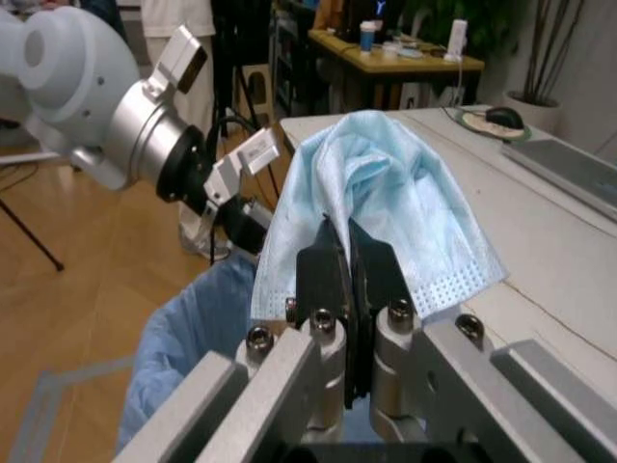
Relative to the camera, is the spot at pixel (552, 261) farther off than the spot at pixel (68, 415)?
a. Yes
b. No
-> b.
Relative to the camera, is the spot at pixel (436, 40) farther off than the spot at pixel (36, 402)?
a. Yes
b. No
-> a.
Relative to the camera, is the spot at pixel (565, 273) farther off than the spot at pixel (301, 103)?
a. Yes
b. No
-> b.
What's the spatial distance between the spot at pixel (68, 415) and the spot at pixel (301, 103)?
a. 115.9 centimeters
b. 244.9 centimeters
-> b.
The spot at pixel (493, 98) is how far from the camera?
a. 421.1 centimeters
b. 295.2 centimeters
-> b.
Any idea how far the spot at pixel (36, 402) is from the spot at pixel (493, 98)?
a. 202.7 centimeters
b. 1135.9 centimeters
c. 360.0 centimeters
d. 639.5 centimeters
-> c.
